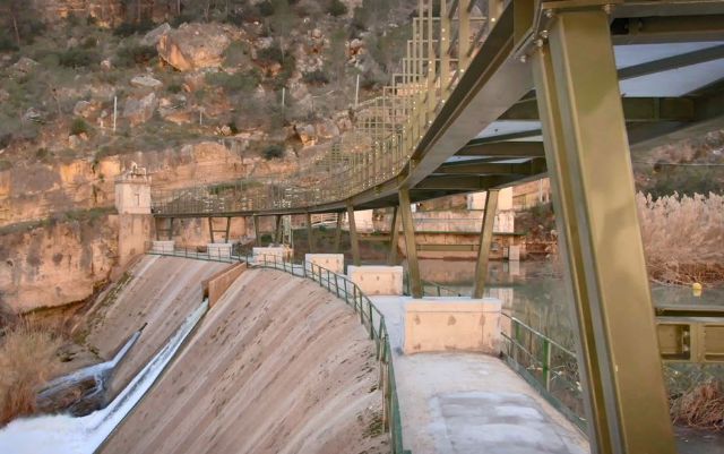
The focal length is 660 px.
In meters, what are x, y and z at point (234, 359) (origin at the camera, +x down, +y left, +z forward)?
(4.42, 4.25, 22.09)

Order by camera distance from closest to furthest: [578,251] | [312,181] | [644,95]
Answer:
1. [578,251]
2. [644,95]
3. [312,181]

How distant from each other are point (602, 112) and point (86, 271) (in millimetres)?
50999

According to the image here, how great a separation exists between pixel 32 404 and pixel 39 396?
1675mm

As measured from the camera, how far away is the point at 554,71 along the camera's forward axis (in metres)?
3.70

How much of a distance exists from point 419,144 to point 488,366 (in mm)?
4285

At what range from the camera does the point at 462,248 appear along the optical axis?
58.6m

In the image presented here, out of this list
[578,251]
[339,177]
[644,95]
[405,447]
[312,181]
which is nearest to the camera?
[578,251]

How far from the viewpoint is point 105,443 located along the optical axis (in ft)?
74.7

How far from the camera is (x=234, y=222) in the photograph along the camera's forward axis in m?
63.2

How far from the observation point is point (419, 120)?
1142 cm

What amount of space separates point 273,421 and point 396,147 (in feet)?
23.7

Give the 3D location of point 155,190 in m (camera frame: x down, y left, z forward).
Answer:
(-3.55, 20.24, 64.88)

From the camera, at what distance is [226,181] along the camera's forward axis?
219 ft

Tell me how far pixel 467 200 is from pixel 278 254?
113ft

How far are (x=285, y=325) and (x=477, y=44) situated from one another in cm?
1630

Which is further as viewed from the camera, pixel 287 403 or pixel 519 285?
pixel 519 285

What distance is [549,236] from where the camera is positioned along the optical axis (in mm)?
61781

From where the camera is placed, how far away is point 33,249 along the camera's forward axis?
47188 mm

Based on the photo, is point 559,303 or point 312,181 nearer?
point 559,303

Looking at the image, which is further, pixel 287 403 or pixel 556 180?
pixel 287 403

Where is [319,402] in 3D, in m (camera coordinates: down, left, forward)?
(3.54, 0.86, 13.38)

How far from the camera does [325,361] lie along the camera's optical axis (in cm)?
1536
